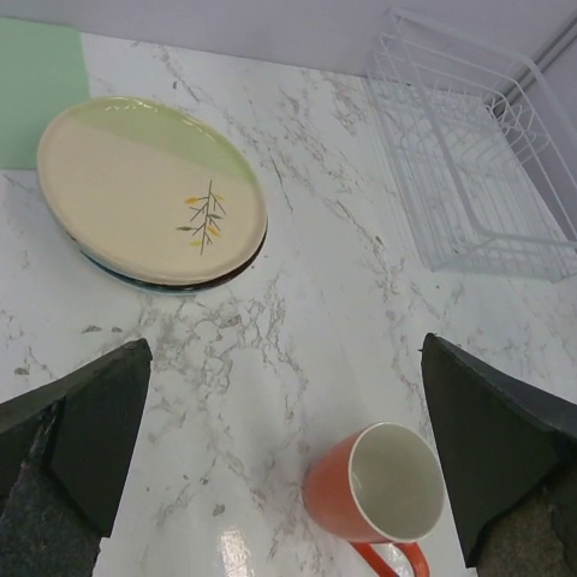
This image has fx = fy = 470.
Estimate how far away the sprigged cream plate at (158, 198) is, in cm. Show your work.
Actual size ≈ 21.2 cm
Edges: (40, 140), (259, 249)
Size in pixels = √((259 − 40)² + (249 − 140)²) = 245 px
Distance = focal length × actual size ÷ size in pixels = 470 × 21.2 ÷ 245 = 40.7 cm
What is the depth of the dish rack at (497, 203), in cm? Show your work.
Actual size ≈ 41.8 cm
Edges: (457, 31), (539, 278)
Size in pixels = √((539 − 457)² + (278 − 31)²) = 260 px
Distance = focal length × actual size ÷ size in pixels = 470 × 41.8 ÷ 260 = 75.6 cm
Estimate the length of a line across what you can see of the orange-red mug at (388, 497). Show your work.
Actual size ≈ 9.1 cm
Edges: (351, 543), (429, 449)
Size in pixels = √((429 − 351)² + (543 − 449)²) = 122 px
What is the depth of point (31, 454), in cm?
8.1
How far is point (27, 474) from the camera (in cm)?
8.0
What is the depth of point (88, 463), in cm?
10.4
